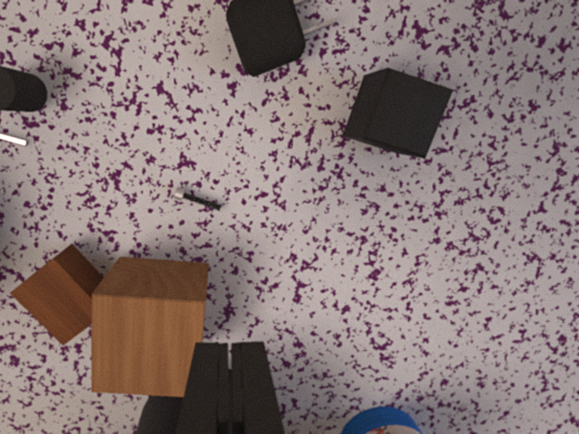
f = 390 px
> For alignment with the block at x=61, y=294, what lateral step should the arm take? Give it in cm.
left by 8.0 centimetres
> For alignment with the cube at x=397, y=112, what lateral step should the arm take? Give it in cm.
right by 7.1 centimetres
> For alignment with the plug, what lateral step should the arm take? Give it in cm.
right by 1.7 centimetres
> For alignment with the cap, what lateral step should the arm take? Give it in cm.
left by 8.8 centimetres
